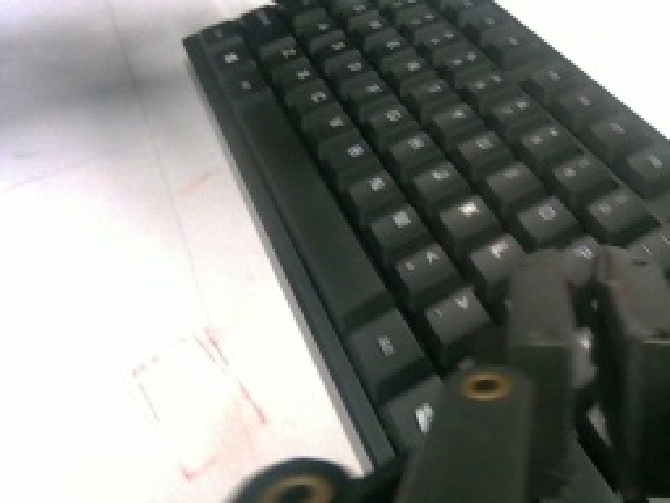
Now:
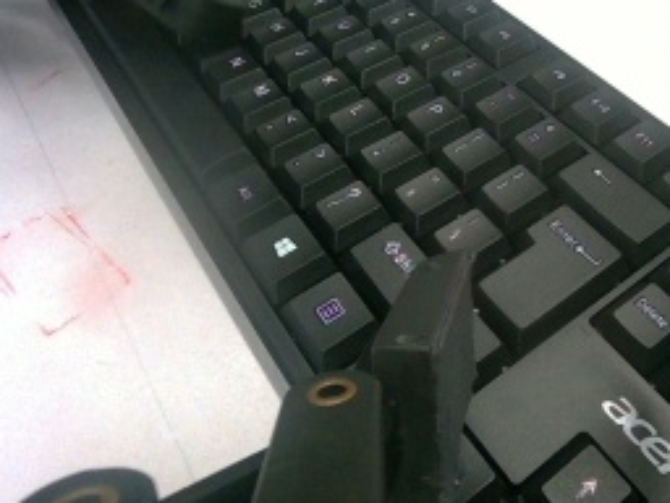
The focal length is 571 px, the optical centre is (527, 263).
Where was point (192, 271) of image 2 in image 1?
[326, 414]
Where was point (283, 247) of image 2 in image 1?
[427, 419]
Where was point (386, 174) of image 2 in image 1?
hidden
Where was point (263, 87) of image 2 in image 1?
[403, 216]
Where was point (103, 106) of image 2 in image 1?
[245, 214]
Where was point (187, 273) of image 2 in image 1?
[321, 417]
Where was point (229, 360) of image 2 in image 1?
out of view
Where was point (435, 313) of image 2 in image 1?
on the gripper
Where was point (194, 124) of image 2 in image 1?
[336, 256]
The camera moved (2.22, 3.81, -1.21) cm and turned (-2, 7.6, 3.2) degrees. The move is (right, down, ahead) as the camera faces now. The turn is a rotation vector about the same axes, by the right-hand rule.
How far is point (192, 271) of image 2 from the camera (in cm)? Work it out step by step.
Match in image 1: (326, 414)
Lens distortion: small
Corrected for the turn = (326, 414) rotated by (2, -7.6, -3.2) degrees = (247, 414)
Parallax in y = 414 - 271 = 143 px
Pixels from centre = 414 - 263 = 151 px
Depth = (focal length * move down - pixels from centre * move ahead) / parallax = (571 * 3.81 - 151 * (-1.21)) / 143 = (2175.51 - (-182.71)) / 143 = 2358.22 / 143 = 16.5 cm
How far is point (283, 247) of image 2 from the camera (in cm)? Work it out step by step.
Match in image 1: (427, 419)
Lens distortion: small
Corrected for the turn = (427, 419) rotated by (2, -7.6, -3.2) degrees = (357, 410)
Parallax in y = 410 - 247 = 163 px
Pixels from centre = 410 - 263 = 147 px
Depth = (focal length * move down - pixels from centre * move ahead) / parallax = (571 * 3.81 - 147 * (-1.21)) / 163 = (2175.51 - (-177.87)) / 163 = 2353.38 / 163 = 14.4 cm
